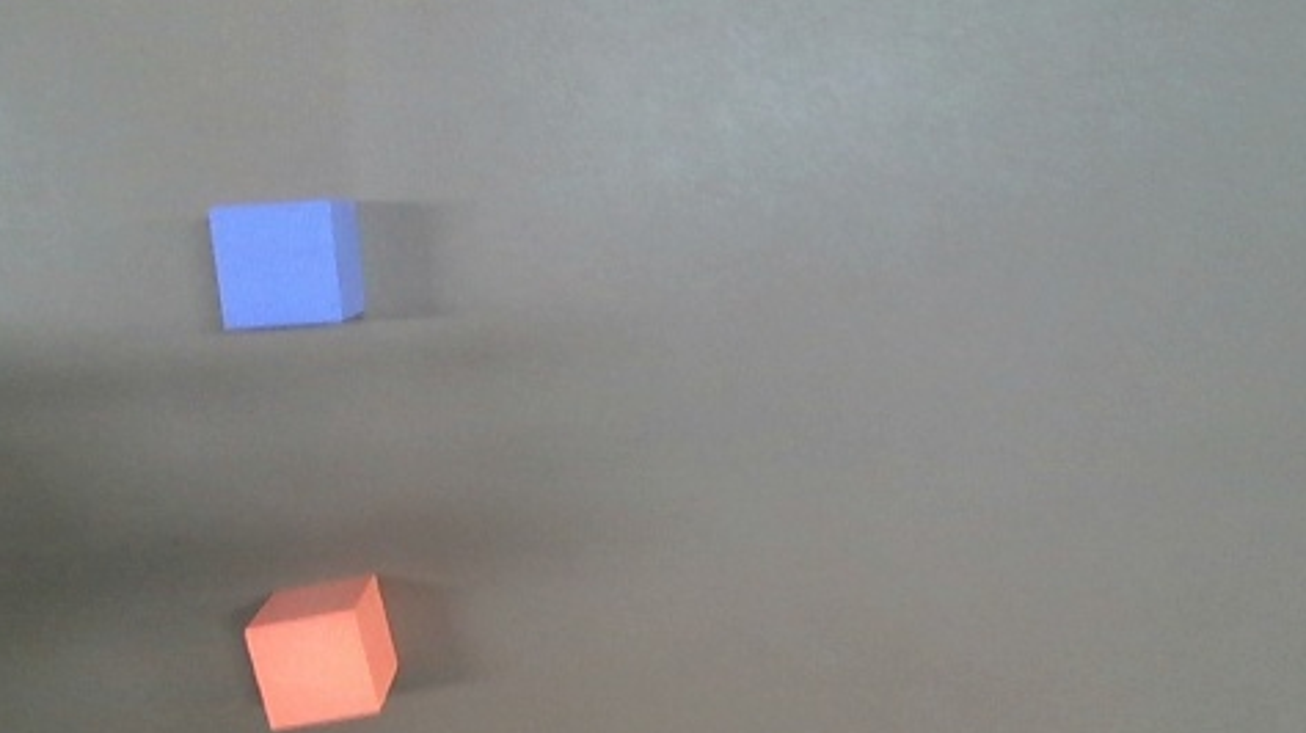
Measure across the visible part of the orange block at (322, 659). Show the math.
True span ~ 7.6 cm
Endpoints: (310, 588), (334, 721)
Apparent span = sqrt((334 - 310)**2 + (721 - 588)**2) = 135 px
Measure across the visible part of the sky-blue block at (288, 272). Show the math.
True span ~ 6.0 cm
Endpoints: (283, 201), (292, 325)
Apparent span = sqrt((292 - 283)**2 + (325 - 201)**2) = 124 px
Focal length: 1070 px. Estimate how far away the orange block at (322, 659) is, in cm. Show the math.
Depth = focal length * true span / apparent span = 1070 * 7.6 / 135 = 60.2 cm
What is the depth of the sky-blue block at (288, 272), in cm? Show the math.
Depth = focal length * true span / apparent span = 1070 * 6.0 / 124 = 51.8 cm
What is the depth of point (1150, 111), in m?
0.567
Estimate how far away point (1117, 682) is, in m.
0.648
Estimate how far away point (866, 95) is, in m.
0.565
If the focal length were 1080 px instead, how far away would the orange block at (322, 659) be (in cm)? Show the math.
Depth = focal length * true span / apparent span = 1080 * 7.6 / 135 = 60.8 cm
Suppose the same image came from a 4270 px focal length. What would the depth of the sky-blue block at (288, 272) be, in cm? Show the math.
Depth = focal length * true span / apparent span = 4270 * 6.0 / 124 = 206.6 cm
